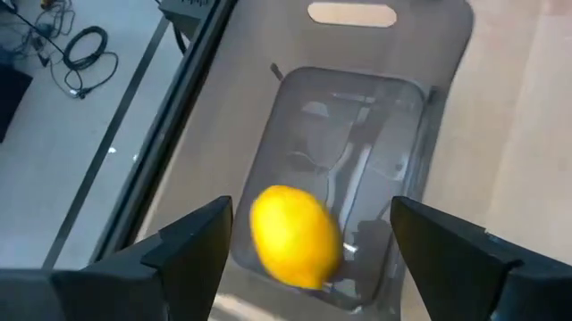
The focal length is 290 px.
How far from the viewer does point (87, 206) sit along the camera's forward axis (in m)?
1.44

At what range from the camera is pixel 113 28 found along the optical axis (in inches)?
66.48

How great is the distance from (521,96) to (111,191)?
1.60 meters

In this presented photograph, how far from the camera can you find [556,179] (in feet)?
0.56

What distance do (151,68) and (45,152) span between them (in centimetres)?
78.6

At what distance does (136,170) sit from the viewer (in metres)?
0.24

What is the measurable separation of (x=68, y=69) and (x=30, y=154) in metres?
0.54

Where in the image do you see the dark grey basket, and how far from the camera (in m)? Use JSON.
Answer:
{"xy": [358, 134], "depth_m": 0.214}

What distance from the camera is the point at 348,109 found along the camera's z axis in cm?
22.2

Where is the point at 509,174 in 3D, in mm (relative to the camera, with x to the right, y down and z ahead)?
(137, 7, 178)

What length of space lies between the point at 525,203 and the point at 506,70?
0.09m

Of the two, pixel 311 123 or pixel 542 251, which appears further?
pixel 311 123

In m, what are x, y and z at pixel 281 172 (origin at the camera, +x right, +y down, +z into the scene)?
(-0.005, 0.007, 0.221)

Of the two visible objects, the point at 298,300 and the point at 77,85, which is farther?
the point at 77,85

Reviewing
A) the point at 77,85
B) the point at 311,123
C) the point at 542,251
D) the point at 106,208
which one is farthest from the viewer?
the point at 77,85

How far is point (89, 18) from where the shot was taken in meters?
1.78

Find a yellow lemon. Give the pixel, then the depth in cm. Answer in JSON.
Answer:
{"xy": [295, 236], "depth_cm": 15.2}

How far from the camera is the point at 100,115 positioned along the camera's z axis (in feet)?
5.07

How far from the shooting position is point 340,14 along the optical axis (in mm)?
180
